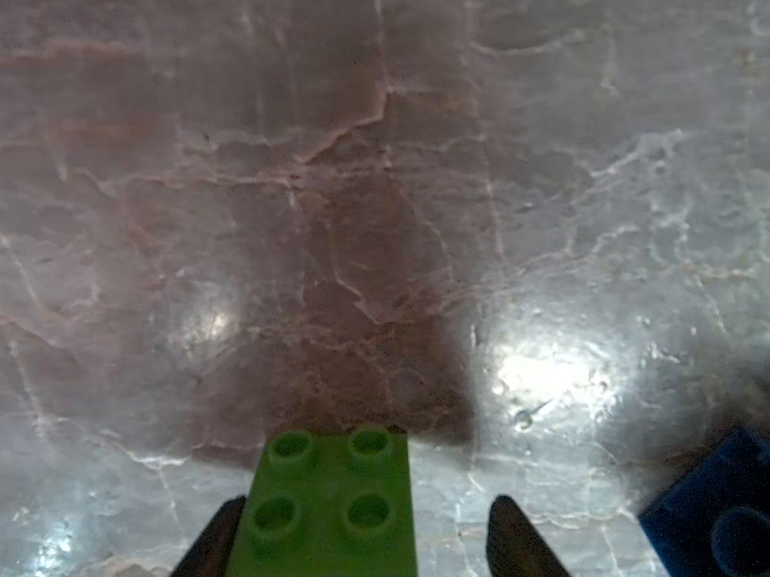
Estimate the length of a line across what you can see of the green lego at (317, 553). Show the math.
True size ≈ 3.1 cm
Opposite edges: (230, 557), (414, 549)
Size in pixels = √((414 − 230)² + (557 − 549)²) = 184 px
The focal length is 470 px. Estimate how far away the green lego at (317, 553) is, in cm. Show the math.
Distance = focal length × true size / size in pixels = 470 × 3.1 / 184 = 7.9 cm
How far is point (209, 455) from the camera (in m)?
0.107
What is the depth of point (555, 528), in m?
0.111
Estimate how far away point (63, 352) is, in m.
0.099
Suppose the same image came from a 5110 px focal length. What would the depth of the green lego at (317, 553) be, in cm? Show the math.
Distance = focal length × true size / size in pixels = 5110 × 3.1 / 184 = 86.1 cm
